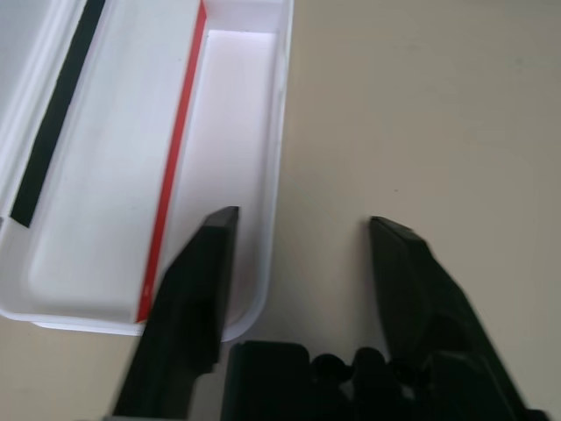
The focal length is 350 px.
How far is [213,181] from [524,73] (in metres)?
0.138

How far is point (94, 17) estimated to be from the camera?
6.07 inches

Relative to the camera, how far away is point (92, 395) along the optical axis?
0.350ft

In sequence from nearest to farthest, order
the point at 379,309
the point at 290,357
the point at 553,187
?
the point at 290,357
the point at 379,309
the point at 553,187

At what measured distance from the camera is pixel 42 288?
113mm

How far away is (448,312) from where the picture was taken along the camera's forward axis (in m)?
0.074

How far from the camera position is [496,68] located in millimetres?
145

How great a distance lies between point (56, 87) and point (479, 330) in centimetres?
16.3

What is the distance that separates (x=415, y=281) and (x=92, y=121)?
0.127m

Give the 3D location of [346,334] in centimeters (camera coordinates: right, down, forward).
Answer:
(2.2, 4.1, 11.4)

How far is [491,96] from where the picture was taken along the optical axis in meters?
0.140

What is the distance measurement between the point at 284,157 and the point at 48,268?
0.092 meters

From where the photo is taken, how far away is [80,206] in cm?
12.0

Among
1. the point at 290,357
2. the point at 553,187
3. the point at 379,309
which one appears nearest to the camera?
the point at 290,357

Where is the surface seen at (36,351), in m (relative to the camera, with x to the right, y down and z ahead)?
(-0.080, 0.046, 0.112)

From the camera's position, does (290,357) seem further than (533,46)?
No

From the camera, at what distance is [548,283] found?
0.118 m

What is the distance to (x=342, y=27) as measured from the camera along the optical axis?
6.30 inches

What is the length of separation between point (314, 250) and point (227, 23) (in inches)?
4.31

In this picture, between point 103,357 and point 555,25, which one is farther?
point 555,25

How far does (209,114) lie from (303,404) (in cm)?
11.2

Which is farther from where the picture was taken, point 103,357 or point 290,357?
point 103,357

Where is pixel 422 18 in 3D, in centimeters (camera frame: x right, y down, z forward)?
(6.6, -8.9, 15.7)
